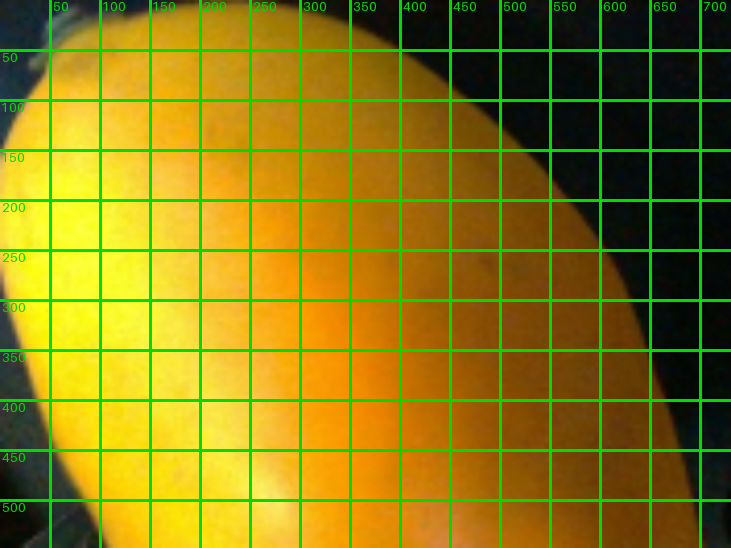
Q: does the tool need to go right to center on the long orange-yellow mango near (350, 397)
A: no
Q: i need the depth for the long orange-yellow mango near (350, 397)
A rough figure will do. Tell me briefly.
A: Roughly 2 in.
